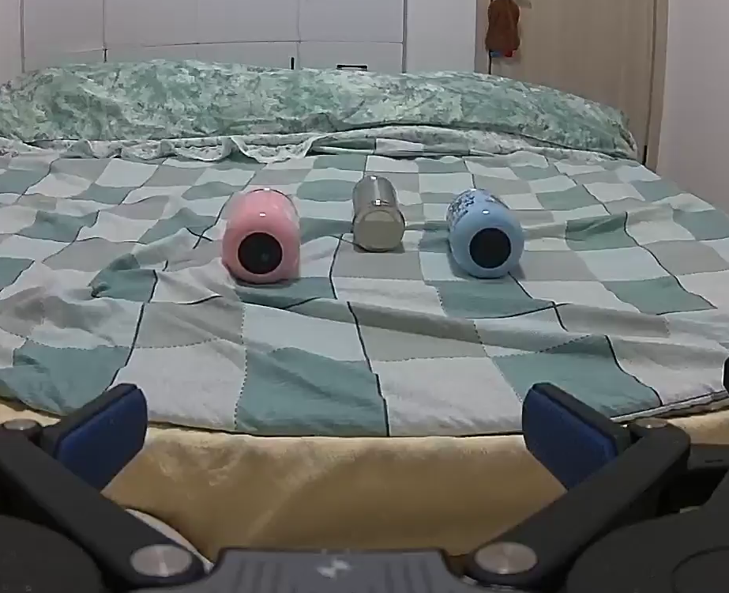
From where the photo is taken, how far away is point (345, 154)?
1.14m

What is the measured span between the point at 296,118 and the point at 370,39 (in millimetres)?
1190

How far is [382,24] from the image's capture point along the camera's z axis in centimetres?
218.2

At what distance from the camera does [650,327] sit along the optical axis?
0.49m

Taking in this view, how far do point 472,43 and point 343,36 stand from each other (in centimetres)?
53.2

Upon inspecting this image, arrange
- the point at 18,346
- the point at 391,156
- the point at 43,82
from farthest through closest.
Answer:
the point at 43,82 → the point at 391,156 → the point at 18,346

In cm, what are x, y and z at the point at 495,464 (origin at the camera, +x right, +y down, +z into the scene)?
(8.3, 10.7, 35.7)

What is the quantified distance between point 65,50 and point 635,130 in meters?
2.56

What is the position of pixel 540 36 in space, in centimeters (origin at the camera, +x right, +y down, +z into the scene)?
(74.9, -106.6, 221.6)

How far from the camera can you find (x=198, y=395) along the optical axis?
393 mm

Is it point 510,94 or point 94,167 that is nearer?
point 94,167

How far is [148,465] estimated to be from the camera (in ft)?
1.13

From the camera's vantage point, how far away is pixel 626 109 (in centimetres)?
235.4

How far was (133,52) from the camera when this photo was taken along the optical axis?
2176 millimetres

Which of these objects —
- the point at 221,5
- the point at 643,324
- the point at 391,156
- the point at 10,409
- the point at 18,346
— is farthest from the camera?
the point at 221,5

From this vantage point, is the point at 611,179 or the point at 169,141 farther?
the point at 169,141

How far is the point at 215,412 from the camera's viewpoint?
0.38 meters

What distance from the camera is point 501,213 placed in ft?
2.00

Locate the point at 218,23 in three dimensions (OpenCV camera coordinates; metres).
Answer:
(-0.587, -1.095, 2.148)

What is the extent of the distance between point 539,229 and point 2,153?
41.46 inches

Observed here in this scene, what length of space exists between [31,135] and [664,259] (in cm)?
126.7

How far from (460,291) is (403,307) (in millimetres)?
65

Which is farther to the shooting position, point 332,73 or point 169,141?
point 332,73
